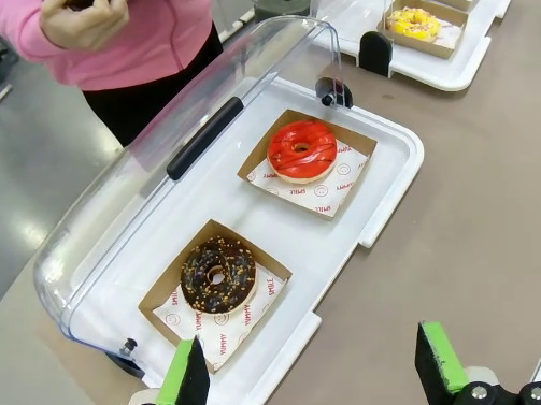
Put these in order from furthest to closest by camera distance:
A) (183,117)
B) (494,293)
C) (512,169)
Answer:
1. (512,169)
2. (494,293)
3. (183,117)

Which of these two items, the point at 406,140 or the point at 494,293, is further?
the point at 406,140

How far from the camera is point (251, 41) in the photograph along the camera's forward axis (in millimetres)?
404

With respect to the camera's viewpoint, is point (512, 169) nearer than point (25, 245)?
Yes

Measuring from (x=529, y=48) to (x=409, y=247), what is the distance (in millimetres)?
501

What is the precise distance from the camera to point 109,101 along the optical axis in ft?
2.399

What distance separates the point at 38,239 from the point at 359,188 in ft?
5.901

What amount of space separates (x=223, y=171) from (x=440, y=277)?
12.72 inches

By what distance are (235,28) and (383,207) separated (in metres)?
2.070

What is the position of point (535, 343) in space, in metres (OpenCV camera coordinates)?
(0.311, 0.165, 0.362)

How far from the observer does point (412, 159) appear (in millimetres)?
482

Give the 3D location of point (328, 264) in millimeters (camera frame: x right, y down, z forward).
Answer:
(68, 74, 452)

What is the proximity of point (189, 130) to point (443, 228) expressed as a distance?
32.6 cm

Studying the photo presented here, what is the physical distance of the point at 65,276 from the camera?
30.4cm

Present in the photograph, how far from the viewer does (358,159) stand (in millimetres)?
519

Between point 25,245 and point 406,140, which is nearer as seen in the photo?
point 406,140

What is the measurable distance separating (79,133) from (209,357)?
2011 millimetres

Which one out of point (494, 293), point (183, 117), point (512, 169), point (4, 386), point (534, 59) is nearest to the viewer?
point (183, 117)

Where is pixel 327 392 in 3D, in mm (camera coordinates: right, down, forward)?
(60, 208, 386)

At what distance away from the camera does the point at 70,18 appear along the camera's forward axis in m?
0.375

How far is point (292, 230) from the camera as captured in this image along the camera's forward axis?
0.483 meters

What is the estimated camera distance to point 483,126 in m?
0.519

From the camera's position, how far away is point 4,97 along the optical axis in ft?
8.107
